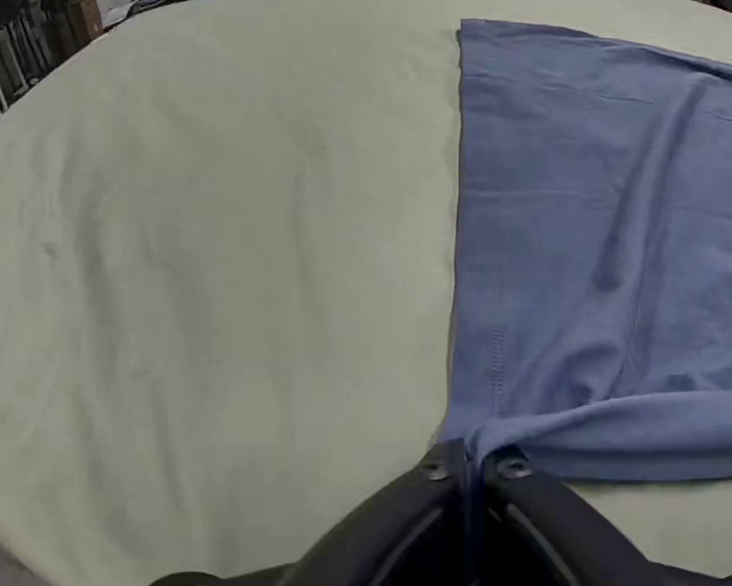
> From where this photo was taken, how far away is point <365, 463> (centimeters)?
About 13.5 centimeters
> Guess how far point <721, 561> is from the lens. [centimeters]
About 8.4 centimeters
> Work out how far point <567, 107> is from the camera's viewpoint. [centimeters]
About 24.2 centimeters
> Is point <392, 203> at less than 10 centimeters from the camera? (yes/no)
No
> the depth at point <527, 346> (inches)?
About 5.9 inches
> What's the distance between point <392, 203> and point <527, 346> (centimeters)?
About 10.4 centimeters
